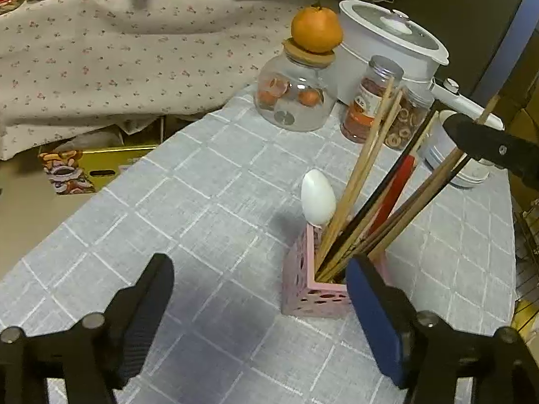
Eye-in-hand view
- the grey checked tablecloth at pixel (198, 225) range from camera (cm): 34.8
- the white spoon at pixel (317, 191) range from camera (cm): 24.4
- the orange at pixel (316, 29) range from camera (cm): 39.0
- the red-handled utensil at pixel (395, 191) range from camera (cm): 25.1
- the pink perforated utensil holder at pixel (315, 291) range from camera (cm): 24.6
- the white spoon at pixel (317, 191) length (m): 0.049
